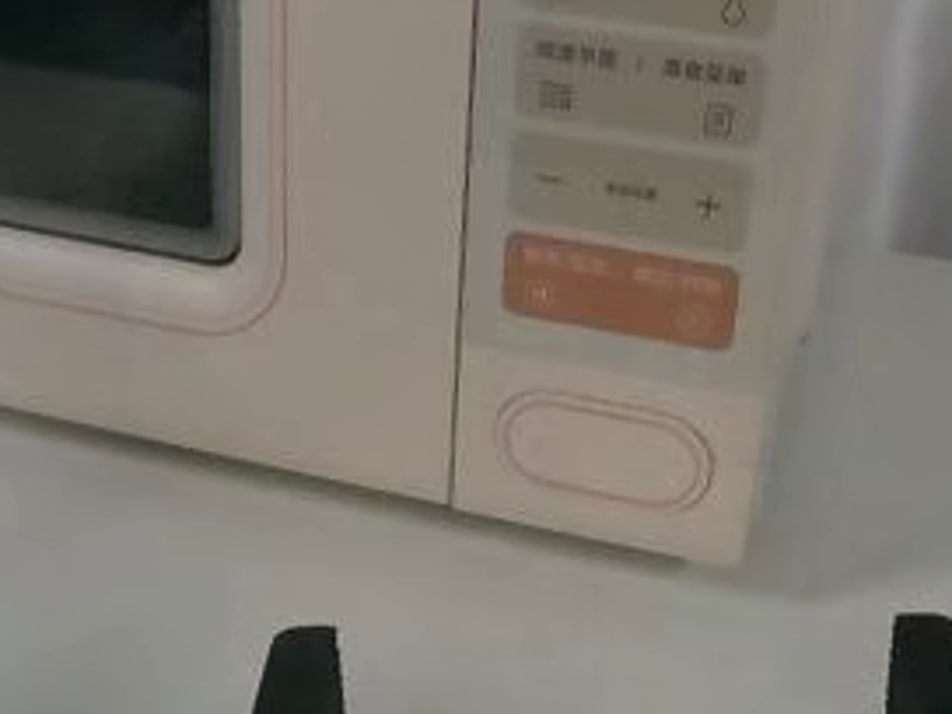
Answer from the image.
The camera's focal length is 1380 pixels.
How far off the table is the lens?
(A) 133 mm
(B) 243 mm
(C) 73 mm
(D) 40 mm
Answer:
B
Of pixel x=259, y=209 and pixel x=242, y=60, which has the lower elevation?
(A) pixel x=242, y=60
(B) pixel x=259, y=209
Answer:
B
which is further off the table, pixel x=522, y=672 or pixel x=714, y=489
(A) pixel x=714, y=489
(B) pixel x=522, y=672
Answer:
A
